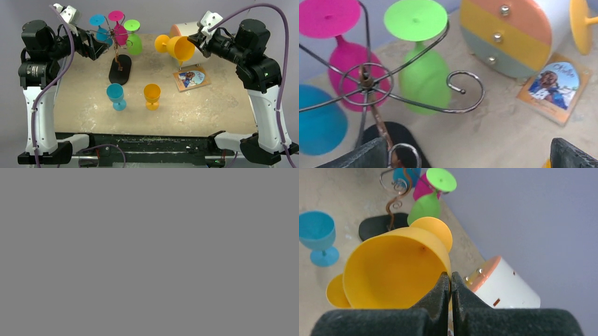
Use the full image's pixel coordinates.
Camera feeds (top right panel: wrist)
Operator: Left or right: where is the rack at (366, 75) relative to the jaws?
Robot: left
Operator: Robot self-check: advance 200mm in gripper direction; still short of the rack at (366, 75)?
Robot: nope
